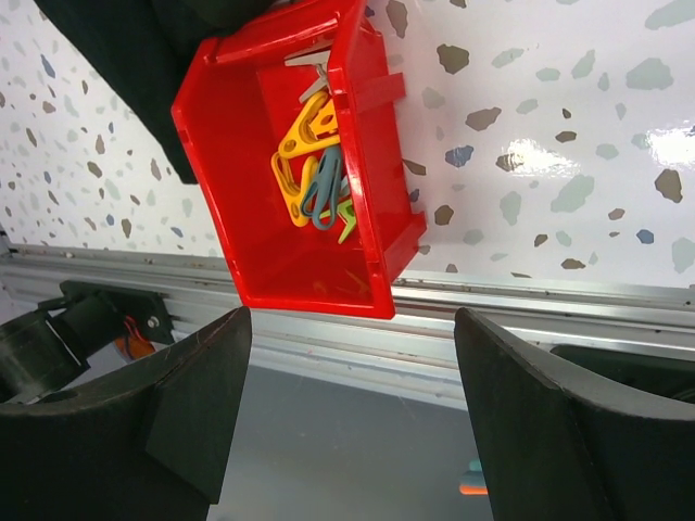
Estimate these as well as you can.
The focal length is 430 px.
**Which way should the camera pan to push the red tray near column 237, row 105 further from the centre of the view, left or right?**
Right

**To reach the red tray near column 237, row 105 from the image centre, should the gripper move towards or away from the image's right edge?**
Away from

